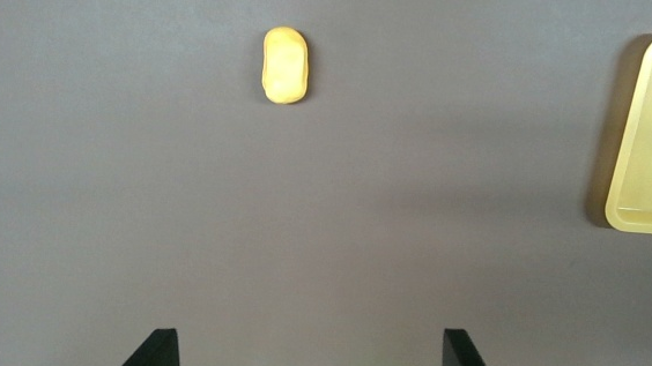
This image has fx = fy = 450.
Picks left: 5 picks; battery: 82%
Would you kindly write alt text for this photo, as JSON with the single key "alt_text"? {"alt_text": "A small yellow oblong object on a plain grey surface, with part of a yellow tray at the right edge and two dark gripper tips at the bottom."}
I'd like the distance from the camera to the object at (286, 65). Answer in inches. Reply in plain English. Estimated at 21.0 inches.
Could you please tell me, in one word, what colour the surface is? Grey
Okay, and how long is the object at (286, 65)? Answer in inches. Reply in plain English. It comes to about 3.6 inches.
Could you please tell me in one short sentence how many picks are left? There are 5 picks left.
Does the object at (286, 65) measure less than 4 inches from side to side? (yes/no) Yes
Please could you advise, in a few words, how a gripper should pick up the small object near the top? Gently, across its narrow sides
